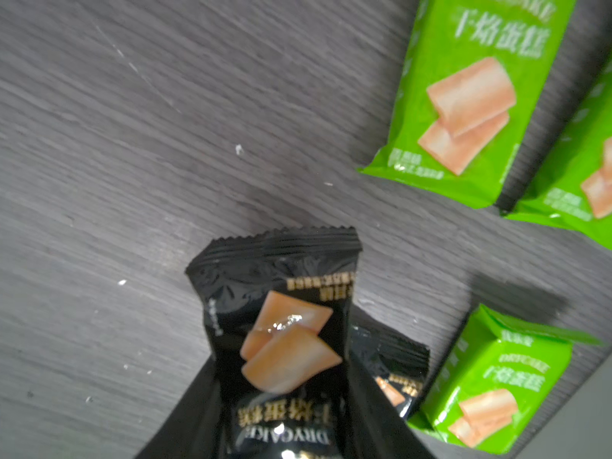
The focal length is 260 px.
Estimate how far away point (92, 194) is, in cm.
9.8
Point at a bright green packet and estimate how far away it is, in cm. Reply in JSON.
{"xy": [571, 201], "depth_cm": 9.2}
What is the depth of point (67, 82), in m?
0.088
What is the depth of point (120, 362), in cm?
11.9
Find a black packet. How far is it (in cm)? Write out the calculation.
Position in the image: (395, 359)
Opposite edges: (356, 306), (422, 394)
Size in pixels = √((422 − 356)² + (394 − 306)²) = 110 px
Actual size ≈ 4.9 cm
Distance = focal length × actual size ÷ size in pixels = 260 × 4.9 ÷ 110 = 11.6 cm
